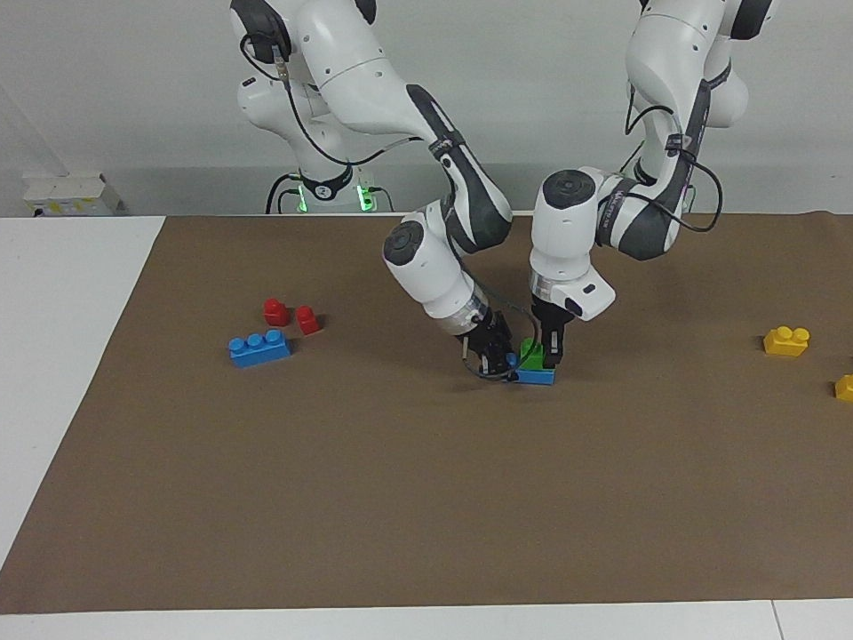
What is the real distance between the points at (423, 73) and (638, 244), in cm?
115.8
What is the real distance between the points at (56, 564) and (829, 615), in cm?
112.3
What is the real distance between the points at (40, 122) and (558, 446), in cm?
189.4
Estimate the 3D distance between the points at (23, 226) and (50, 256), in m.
0.12
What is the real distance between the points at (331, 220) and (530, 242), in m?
0.45
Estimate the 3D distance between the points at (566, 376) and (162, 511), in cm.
69.3
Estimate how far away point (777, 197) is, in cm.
211.0
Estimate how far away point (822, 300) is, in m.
1.11
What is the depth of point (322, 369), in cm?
100.1
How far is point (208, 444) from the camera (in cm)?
91.6
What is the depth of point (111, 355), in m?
1.01
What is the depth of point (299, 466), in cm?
89.6
